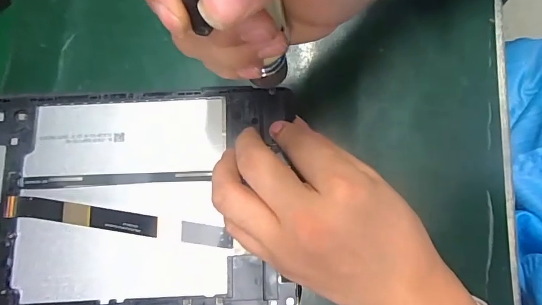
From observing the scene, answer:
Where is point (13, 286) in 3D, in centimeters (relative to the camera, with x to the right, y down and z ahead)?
(-16.1, 8.5, 24.8)

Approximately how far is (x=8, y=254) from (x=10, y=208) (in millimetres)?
29

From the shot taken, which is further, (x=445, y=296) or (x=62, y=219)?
(x=62, y=219)

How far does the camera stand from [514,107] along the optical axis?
37.2 cm

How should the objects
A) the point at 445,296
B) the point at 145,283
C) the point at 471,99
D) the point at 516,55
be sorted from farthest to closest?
the point at 516,55 > the point at 471,99 > the point at 145,283 > the point at 445,296

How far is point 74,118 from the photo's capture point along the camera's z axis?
0.275 m

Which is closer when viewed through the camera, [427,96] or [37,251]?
[37,251]

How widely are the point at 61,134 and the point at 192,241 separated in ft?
0.390

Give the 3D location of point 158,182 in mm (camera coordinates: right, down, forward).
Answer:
(-75, 20, 260)

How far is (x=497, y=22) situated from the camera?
11.32 inches

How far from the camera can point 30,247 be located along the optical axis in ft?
0.833

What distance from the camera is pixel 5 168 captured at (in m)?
0.267

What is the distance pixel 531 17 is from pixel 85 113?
1272 mm

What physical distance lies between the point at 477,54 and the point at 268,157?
0.652ft

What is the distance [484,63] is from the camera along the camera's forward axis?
0.283 m

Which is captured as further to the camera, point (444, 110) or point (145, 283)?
point (444, 110)

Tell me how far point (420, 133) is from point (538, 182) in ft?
0.418

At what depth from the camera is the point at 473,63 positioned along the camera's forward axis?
0.929 ft

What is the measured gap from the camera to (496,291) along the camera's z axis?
0.243 meters

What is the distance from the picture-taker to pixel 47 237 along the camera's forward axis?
0.836 ft

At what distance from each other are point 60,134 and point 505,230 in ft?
1.051

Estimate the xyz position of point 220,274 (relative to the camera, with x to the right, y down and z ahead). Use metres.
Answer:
(-0.031, 0.078, 0.241)

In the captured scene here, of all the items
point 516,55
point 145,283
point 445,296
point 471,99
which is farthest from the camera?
point 516,55
